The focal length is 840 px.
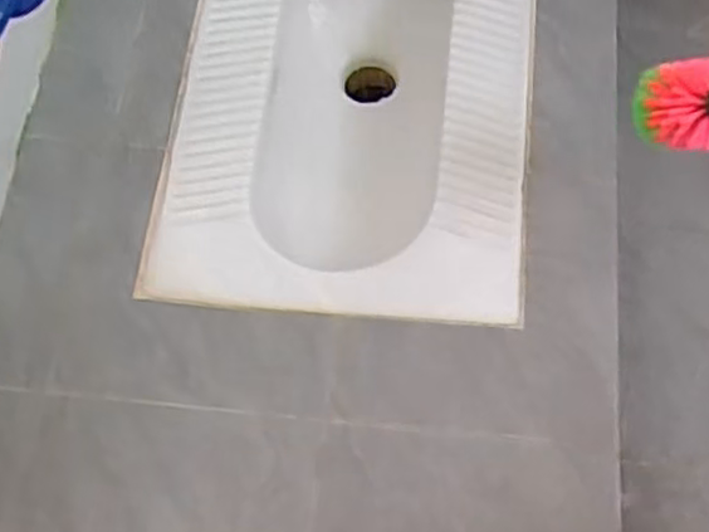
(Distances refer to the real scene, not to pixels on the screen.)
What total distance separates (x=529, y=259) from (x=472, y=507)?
0.278m

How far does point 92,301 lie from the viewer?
963mm

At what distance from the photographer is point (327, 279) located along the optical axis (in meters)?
0.949

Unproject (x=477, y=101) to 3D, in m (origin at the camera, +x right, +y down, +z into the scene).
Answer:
(0.152, -0.204, 1.021)

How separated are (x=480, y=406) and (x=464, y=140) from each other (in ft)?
1.057

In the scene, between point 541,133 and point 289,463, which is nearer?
point 289,463

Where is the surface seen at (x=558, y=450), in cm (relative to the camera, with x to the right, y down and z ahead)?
(20.9, 18.7, 86.2)

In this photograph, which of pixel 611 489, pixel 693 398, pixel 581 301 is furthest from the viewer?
pixel 693 398

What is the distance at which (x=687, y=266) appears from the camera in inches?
42.26

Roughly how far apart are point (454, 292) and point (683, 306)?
1.096 ft

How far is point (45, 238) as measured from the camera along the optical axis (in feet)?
3.285

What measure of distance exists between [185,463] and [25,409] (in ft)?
0.612

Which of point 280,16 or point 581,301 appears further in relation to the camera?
point 280,16

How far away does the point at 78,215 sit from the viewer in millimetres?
1015

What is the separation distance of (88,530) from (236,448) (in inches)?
6.51

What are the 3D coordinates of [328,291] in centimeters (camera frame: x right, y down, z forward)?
(-2.8, 2.7, 94.1)

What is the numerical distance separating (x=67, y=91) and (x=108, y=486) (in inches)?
19.08

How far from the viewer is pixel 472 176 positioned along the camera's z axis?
0.988 meters

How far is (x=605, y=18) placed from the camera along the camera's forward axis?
3.511 ft

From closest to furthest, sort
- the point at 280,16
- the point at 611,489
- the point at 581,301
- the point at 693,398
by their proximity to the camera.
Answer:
the point at 611,489 → the point at 581,301 → the point at 693,398 → the point at 280,16

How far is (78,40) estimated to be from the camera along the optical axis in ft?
3.472

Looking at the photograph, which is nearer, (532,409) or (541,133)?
(532,409)

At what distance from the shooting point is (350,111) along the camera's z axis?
3.915 feet
